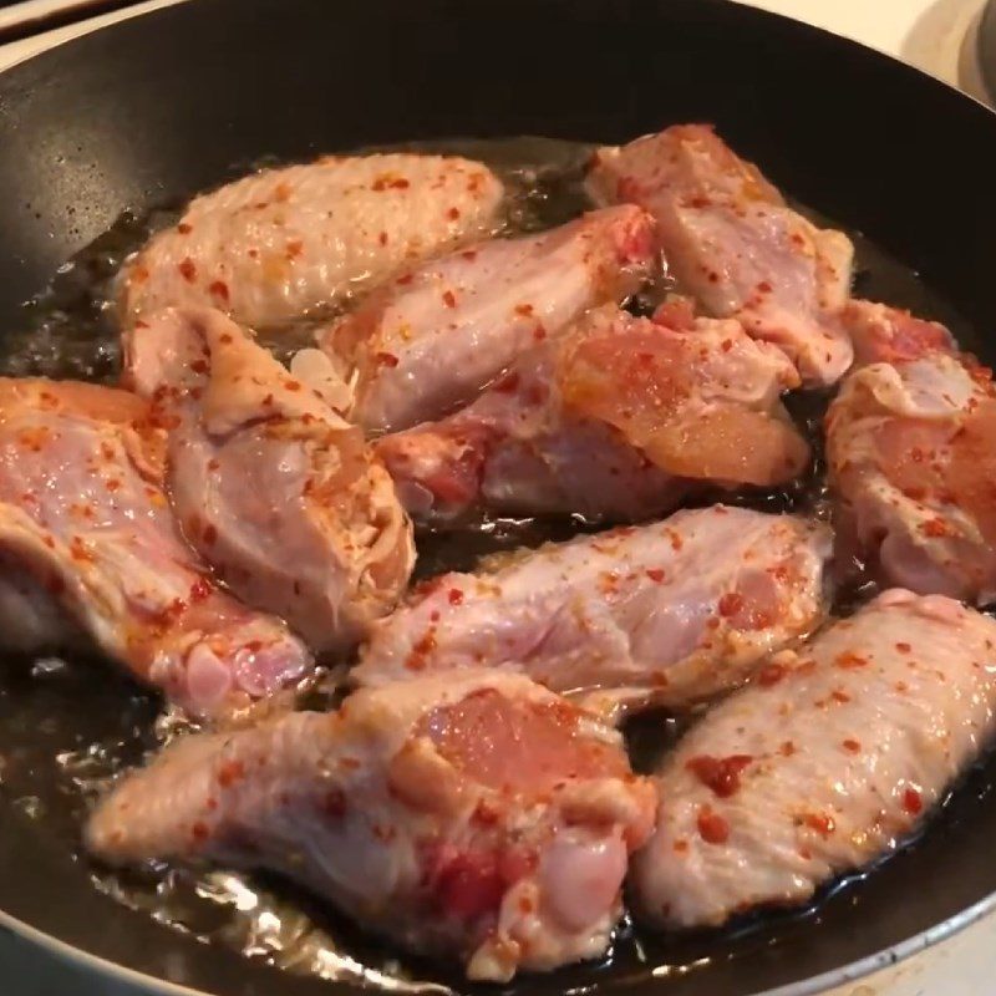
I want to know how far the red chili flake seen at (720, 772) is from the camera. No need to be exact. About 339 mm.
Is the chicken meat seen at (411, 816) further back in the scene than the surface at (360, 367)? No.
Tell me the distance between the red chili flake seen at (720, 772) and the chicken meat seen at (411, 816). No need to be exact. About 55 mm.
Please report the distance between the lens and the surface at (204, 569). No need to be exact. About 380 mm.
